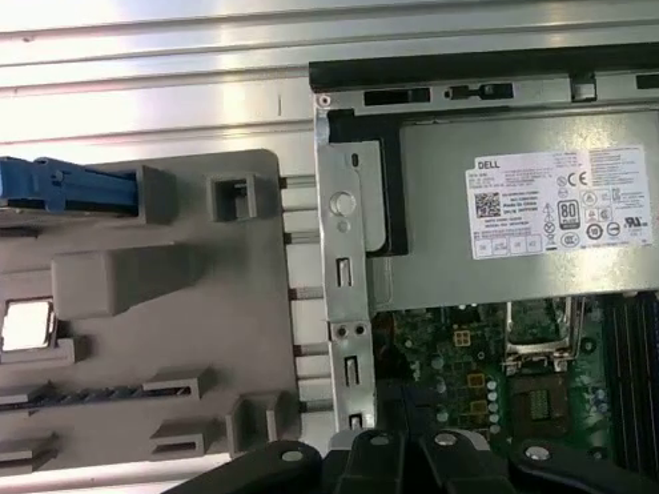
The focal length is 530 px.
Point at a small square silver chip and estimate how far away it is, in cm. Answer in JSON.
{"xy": [28, 326], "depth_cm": 35.3}
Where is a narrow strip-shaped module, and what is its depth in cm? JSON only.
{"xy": [68, 398], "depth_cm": 35.0}
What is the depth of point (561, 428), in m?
0.356
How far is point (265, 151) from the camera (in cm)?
37.4
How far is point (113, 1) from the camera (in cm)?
38.0
